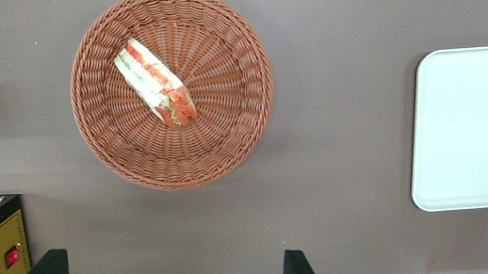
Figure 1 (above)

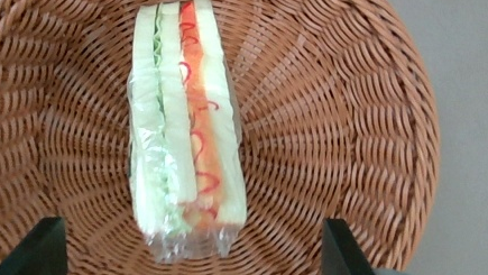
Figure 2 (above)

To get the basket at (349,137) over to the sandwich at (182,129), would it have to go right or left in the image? left
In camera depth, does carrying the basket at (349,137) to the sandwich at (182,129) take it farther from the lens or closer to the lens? closer
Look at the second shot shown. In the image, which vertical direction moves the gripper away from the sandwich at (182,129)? down
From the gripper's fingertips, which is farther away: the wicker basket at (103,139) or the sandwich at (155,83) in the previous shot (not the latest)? the wicker basket
